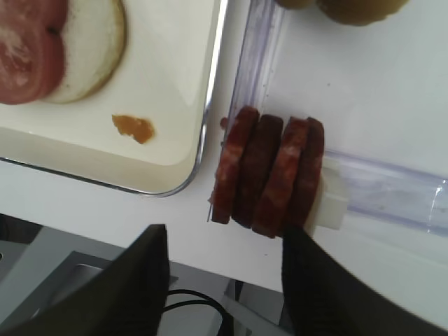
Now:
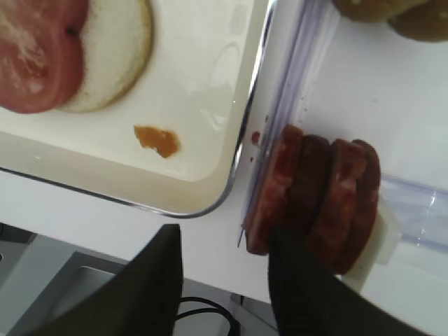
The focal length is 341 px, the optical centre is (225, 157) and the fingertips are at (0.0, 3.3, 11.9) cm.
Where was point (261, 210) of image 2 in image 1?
[217, 178]
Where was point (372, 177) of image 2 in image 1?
[315, 146]
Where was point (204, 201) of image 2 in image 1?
[176, 181]
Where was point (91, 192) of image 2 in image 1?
[76, 176]
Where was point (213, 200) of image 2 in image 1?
[184, 179]
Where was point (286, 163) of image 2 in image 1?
[238, 135]
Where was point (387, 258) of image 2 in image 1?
[338, 223]
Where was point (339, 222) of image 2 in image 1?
[283, 184]
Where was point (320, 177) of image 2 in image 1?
[269, 147]
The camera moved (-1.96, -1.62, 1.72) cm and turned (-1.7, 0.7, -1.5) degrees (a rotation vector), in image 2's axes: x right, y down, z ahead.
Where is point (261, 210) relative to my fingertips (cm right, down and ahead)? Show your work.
In image 1: (217, 178)
Lens distortion: small
Without the rotation = (217, 178) rotated by (1.7, -0.7, 1.5) degrees = (212, 168)
Parallax in x = 212 − 261 = -49 px
Pixels from centre = 212 − 225 = -13 px
Depth = (focal length × move right − pixels from centre × move ahead) ÷ parallax = (341 × (-1.96) − (-13) × 1.72) ÷ (-49) = (-668.36 − (-22.36)) ÷ (-49) = -646 ÷ (-49) = 13.2 cm
Right of the camera = (x − centre x) × depth ÷ focal length = (261 − 225) × 13.2 ÷ 341 = 1.4 cm
Down from the camera = (y − centre y) × depth ÷ focal length = (210 − 157) × 13.2 ÷ 341 = 2.1 cm
Offset = (right, down, depth) − fingertips = (1.4, 2.1, 13.2) − (0.0, 3.3, 11.9) = (1.4, -1.2, 1.3) cm
Between the fingers? no
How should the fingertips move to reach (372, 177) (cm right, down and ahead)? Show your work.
In image 1: (315, 146)
Lens distortion: small
Without the rotation = (315, 146) rotated by (1.7, -0.7, 1.5) degrees = (311, 138)
Parallax in x = 311 − 372 = -61 px
Pixels from centre = 311 − 225 = 86 px
Depth = (focal length × move right − pixels from centre × move ahead) ÷ parallax = (341 × (-1.96) − 86 × 1.72) ÷ (-61) = (-668.36 − 147.92) ÷ (-61) = -816.28 ÷ (-61) = 13.4 cm
Right of the camera = (x − centre x) × depth ÷ focal length = (372 − 225) × 13.4 ÷ 341 = 5.8 cm
Down from the camera = (y − centre y) × depth ÷ focal length = (177 − 157) × 13.4 ÷ 341 = 0.8 cm
Offset = (right, down, depth) − fingertips = (5.8, 0.8, 13.4) − (0.0, 3.3, 11.9) = (5.8, -2.5, 1.5) cm
Between the fingers? no
